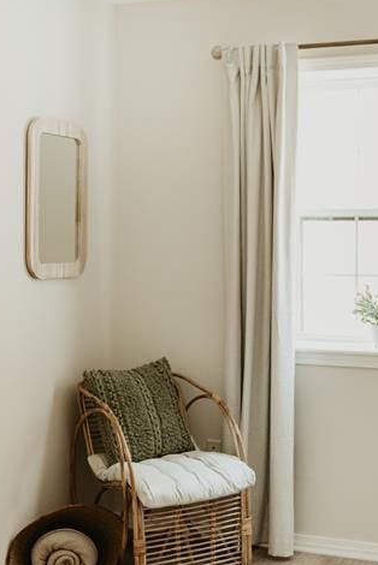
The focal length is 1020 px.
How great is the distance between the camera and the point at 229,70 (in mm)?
4624

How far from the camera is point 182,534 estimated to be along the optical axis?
4.14 m

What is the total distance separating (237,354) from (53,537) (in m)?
1.18

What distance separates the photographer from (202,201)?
15.7 ft

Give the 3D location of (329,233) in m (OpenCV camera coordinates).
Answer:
(0.65, -0.22, 4.72)

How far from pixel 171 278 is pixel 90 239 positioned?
0.42 m

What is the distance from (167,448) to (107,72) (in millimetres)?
1806

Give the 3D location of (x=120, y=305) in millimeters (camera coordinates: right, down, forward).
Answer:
(-330, 114, 4956)

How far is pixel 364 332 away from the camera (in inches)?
183

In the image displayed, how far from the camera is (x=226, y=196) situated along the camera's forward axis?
465cm

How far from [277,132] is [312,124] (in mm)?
299

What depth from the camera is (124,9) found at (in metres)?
4.91

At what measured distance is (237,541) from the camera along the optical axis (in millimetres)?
4299

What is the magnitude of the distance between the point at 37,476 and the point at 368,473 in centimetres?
146

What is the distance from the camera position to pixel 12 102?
13.5ft

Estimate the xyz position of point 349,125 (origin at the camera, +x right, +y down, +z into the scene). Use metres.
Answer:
(0.73, -0.71, 4.68)

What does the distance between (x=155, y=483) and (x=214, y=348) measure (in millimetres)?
948

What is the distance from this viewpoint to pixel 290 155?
4.51 m
